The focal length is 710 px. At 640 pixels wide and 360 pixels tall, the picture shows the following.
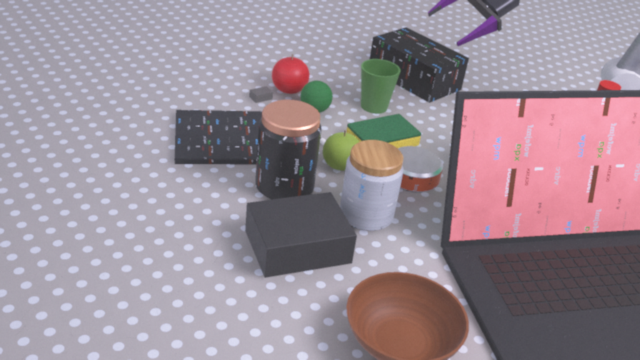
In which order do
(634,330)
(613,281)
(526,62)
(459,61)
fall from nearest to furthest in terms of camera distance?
(634,330) → (613,281) → (459,61) → (526,62)

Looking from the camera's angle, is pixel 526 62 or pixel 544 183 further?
pixel 526 62

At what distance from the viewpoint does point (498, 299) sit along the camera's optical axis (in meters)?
0.900

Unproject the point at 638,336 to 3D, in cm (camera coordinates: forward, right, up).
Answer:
(87.3, 38.9, -19.1)

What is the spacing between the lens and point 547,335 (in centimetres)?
85.8

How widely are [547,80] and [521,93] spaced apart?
1.941 ft

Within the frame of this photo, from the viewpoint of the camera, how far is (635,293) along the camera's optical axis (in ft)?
3.071

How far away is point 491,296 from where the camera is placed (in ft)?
2.966

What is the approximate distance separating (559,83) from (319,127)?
68.3 cm

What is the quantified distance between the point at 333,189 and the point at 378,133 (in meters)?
0.152

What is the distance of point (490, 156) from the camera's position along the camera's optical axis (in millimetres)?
945

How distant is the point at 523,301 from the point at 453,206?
15.1 cm

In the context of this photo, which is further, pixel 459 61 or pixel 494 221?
pixel 459 61

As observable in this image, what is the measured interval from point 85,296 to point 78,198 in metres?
0.194

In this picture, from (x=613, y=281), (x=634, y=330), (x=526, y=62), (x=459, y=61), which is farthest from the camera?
(x=526, y=62)

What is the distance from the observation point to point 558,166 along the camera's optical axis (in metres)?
0.974

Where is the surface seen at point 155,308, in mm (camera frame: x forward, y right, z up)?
(844, -194, -151)

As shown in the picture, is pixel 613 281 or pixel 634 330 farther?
pixel 613 281

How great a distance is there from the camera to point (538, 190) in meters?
0.979

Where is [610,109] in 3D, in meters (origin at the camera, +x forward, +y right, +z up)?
(0.964, 0.392, 0.095)

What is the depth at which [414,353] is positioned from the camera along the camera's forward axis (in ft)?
2.701

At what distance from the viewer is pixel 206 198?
1026 millimetres

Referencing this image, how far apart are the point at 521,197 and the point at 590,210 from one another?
4.49 inches
